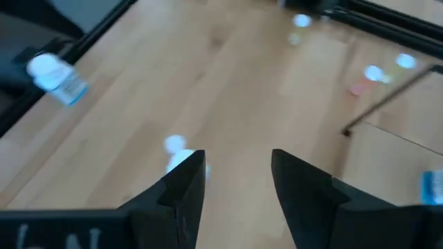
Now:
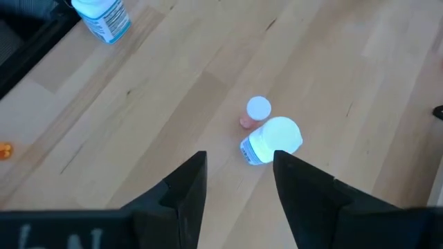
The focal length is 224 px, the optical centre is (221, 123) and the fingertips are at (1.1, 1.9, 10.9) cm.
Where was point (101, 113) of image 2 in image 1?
[60, 160]
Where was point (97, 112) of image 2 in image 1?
[57, 160]
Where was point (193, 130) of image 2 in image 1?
[134, 168]
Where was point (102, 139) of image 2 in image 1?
[59, 182]
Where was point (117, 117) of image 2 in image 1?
[72, 163]
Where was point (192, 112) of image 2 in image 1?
[133, 154]
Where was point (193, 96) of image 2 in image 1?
[134, 141]
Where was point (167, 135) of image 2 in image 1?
[112, 174]
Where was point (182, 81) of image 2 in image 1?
[126, 129]
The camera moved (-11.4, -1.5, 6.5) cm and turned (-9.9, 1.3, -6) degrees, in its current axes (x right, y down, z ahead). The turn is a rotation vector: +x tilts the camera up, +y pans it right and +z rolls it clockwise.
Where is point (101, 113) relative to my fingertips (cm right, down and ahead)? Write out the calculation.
Match in image 1: (60, 160)
Lens distortion: small
Corrected for the turn = (60, 160) rotated by (9.9, -1.3, 6) degrees = (52, 104)
Shift in x = 52 - 101 = -49 px
Pixels from centre = 52 - 221 = -169 px
Depth = (focal length * move right - pixels from centre * move ahead) / shift = (224 * (-11.4) - (-169) * 6.5) / (-49) = (-2553.6 - (-1098.5)) / (-49) = -1455.1 / (-49) = 29.7 cm
Right of the camera: about -16.1 cm
Down from the camera: about -1.4 cm
Offset = (right, down, depth) - fingertips = (-16.1, -1.4, 29.7) - (1.1, 1.9, 10.9) = (-17.2, -3.3, 18.8) cm
Would closing now pinch that exact spot? no
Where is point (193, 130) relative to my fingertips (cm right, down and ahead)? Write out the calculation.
Match in image 1: (134, 168)
Lens distortion: small
Corrected for the turn = (134, 168) rotated by (9.9, -1.3, 6) degrees = (127, 120)
Shift in x = 127 - 193 = -66 px
Pixels from centre = 127 - 221 = -94 px
Depth = (focal length * move right - pixels from centre * move ahead) / shift = (224 * (-11.4) - (-94) * 6.5) / (-66) = (-2553.6 - (-611)) / (-66) = -1942.6 / (-66) = 29.4 cm
Right of the camera = (x - centre x) * depth / focal length = (193 - 221) * 29.4 / 224 = -3.7 cm
Down from the camera = (y - centre y) * depth / focal length = (130 - 123) * 29.4 / 224 = 0.9 cm
Offset = (right, down, depth) - fingertips = (-3.7, 0.9, 29.4) - (1.1, 1.9, 10.9) = (-4.8, -1.0, 18.5) cm
Would closing now pinch that exact spot? no
